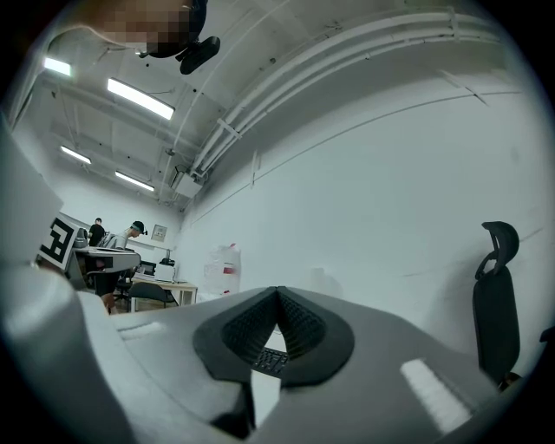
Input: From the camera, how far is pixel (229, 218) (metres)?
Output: Roughly 1.712 metres.
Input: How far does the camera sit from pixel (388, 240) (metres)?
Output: Looks like 0.549 metres.
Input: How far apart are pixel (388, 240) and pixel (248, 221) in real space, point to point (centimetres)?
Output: 122.4 centimetres or so.
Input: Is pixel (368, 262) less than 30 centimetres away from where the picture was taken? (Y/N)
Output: N
